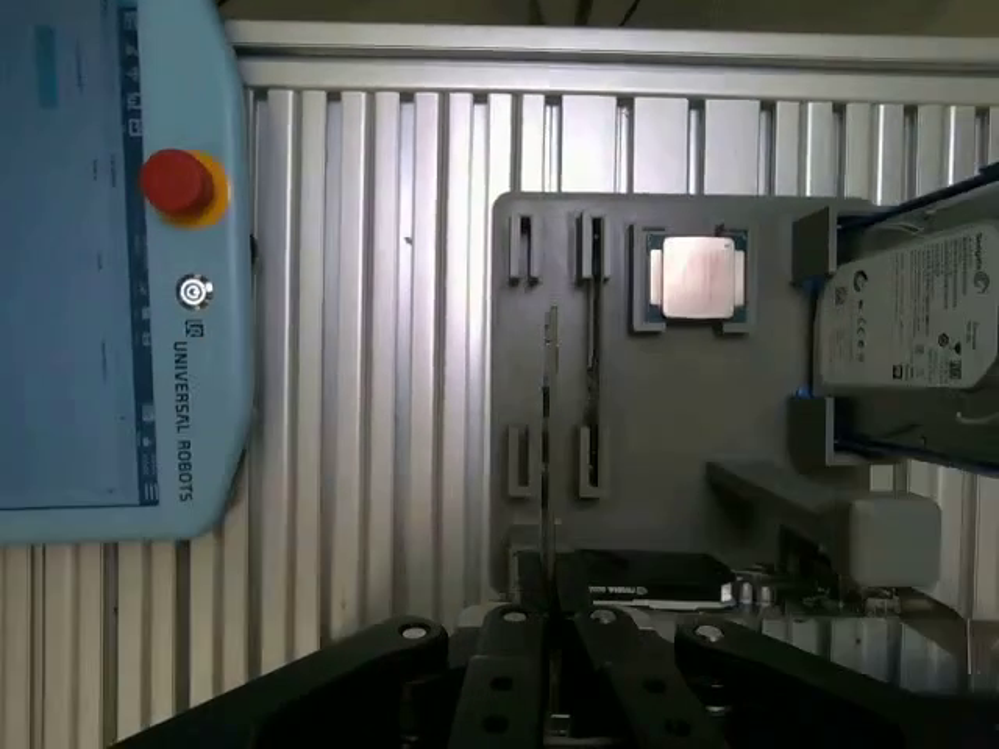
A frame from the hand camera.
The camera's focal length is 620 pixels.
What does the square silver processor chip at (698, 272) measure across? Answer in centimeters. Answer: From the image, the width of the square silver processor chip at (698, 272) is estimated at 4.9 centimeters.
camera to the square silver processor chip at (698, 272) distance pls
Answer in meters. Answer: From the lens, the square silver processor chip at (698, 272) is about 0.314 meters away.
